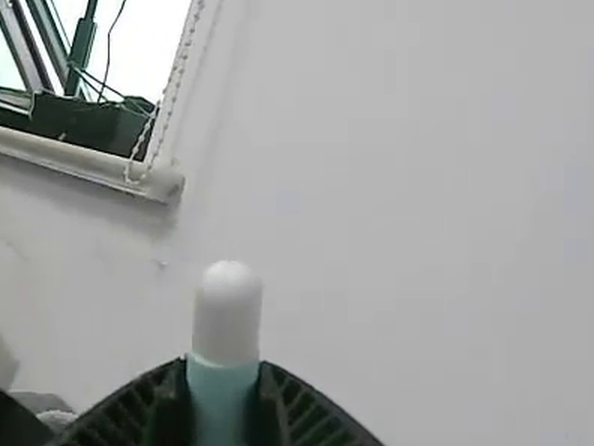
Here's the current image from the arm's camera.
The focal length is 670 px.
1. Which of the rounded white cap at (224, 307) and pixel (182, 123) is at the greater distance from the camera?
Pixel (182, 123) is the more distant one.
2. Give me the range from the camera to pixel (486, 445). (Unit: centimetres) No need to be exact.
It's about 45 centimetres away.
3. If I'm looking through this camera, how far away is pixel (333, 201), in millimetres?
Pixel (333, 201) sits about 563 millimetres away.
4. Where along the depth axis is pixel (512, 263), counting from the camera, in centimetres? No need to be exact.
The camera is 47 centimetres from pixel (512, 263).
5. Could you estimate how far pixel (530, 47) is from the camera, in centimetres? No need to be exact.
50 centimetres or so.
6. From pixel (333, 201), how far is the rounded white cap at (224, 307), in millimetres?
Roughly 447 millimetres in a straight line.
